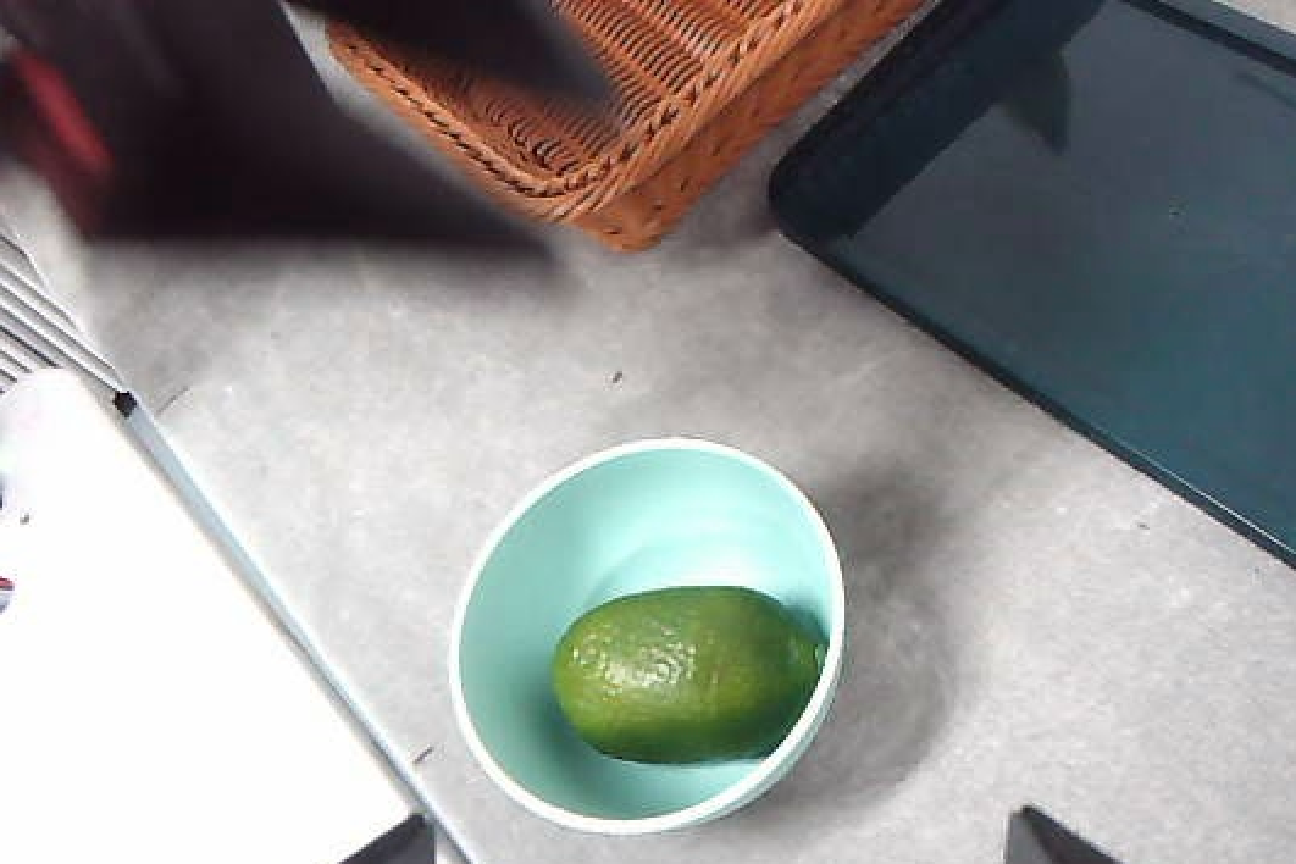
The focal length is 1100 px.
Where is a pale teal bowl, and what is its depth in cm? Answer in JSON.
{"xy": [533, 613], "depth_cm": 35.2}
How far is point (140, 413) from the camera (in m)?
0.495
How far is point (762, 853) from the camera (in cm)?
33.7
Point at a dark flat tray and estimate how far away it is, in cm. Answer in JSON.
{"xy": [1189, 272], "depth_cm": 36.8}
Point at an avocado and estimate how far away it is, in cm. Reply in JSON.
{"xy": [689, 677], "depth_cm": 30.8}
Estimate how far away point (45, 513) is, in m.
0.475
